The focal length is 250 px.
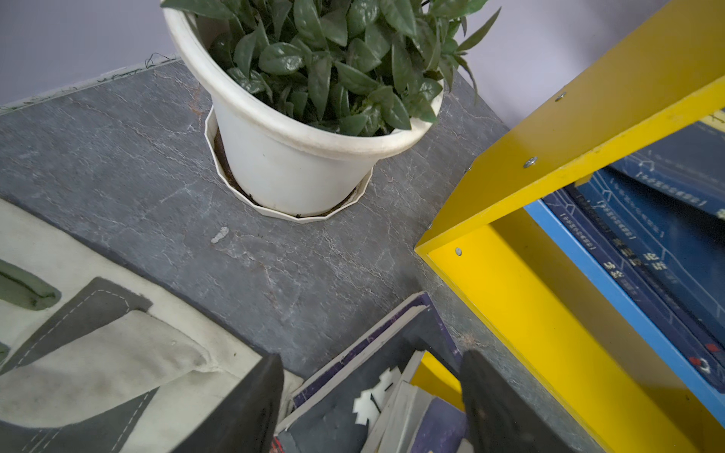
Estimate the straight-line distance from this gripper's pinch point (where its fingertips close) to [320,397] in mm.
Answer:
114

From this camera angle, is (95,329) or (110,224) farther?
(110,224)

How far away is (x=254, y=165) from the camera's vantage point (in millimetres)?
180

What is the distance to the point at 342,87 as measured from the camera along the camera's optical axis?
0.464ft

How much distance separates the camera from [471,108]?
0.45 meters

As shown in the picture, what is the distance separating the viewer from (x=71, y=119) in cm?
21.0

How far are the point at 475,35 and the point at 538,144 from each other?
12.3 cm

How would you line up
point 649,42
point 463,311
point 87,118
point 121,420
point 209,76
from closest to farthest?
point 209,76
point 121,420
point 649,42
point 87,118
point 463,311

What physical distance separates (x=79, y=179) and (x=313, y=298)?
0.20 m

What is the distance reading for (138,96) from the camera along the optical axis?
23.6cm

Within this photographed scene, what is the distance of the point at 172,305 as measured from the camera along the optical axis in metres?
0.19

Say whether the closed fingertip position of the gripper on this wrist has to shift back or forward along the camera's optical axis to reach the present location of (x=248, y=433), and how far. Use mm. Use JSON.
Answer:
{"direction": "back", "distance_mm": 27}

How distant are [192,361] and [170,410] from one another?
2.9 centimetres

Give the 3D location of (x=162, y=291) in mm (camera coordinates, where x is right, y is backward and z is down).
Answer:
(-152, -190, 47)

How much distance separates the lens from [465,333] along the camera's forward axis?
28.6 cm

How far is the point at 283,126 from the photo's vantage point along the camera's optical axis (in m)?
0.12

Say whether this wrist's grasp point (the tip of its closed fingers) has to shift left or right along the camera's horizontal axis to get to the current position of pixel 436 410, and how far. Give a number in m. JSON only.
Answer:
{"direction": "right", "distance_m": 0.048}

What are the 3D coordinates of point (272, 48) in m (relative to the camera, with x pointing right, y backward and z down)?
(-0.045, -0.121, -0.078)

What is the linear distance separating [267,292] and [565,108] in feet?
1.01

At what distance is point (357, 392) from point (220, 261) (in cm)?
14.9

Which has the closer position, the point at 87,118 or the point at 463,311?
the point at 87,118

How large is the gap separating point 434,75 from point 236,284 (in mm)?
212

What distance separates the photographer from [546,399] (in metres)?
0.30

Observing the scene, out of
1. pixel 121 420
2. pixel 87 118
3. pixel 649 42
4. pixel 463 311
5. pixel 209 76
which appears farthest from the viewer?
pixel 463 311

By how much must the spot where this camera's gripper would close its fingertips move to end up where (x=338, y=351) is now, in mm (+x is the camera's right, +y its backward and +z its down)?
(-24, -134, 56)

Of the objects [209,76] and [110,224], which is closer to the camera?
[209,76]

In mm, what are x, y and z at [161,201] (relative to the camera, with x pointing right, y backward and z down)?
(-173, -215, -18)
